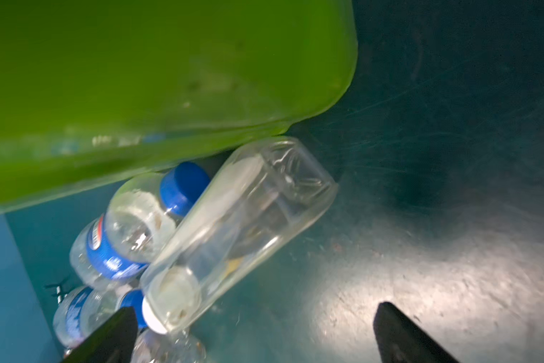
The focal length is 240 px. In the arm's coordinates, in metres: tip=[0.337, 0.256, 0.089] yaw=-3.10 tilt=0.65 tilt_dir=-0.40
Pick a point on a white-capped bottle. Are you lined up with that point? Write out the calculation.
White-capped bottle: pixel (237, 235)
Spot straight below the gripper: (310, 245)
Offset right in the image ≈ -0.016 m
Offset up in the image ≈ 0.023 m
Image right, in the arm's axes = (cos(yaw), sin(yaw)) = (cos(-3.10), sin(-3.10)) = (-0.999, -0.042)
Image up, in the arm's axes = (-sin(yaw), cos(yaw)) = (0.042, -0.999)
Move = offset right × image right + offset up × image up = -0.016 × (-0.999, -0.042) + 0.023 × (0.042, -0.999) = (0.017, -0.022) m
Goal = tip + move = (0.337, 0.256) + (0.017, -0.022) = (0.354, 0.234) m
Length of the move = √(0.017² + (-0.022)²) = 0.028 m
Lined up (within 0.02 m)? 0.028 ≥ 0.02, so no
